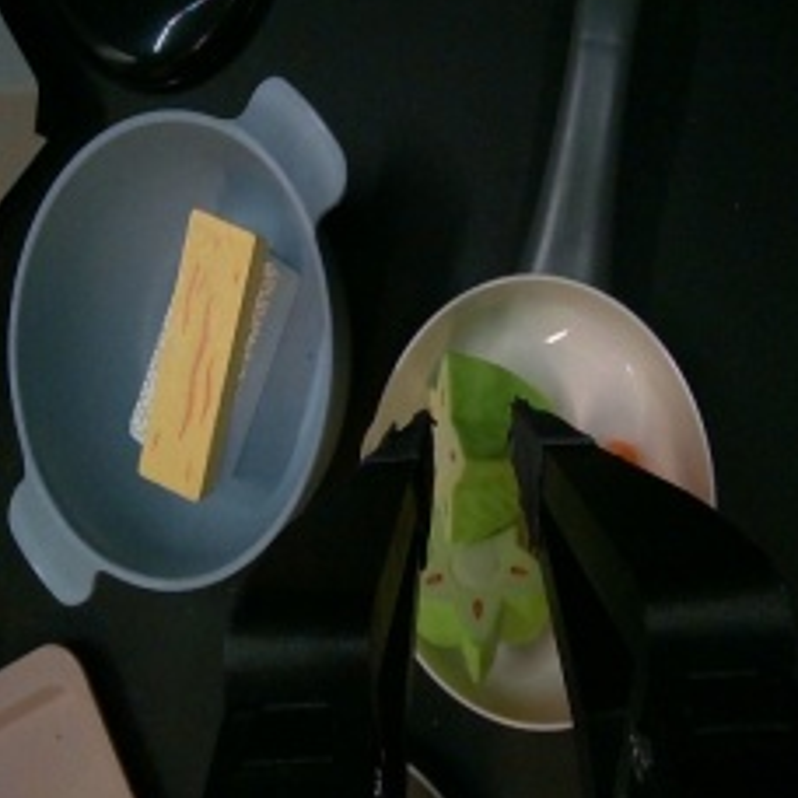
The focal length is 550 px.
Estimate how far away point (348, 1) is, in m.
0.218
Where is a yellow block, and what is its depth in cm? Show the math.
Pixel: (218, 278)
Endpoints: (161, 347), (239, 365)
Size in the image = sqrt((239 - 161)**2 + (365 - 347)**2) = 80 px
Physical size ~ 2.8 cm
Depth = focal length * physical size / size in the image = 550 * 2.8 / 80 = 19.2 cm
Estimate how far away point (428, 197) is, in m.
0.211
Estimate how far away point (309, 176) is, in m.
0.162
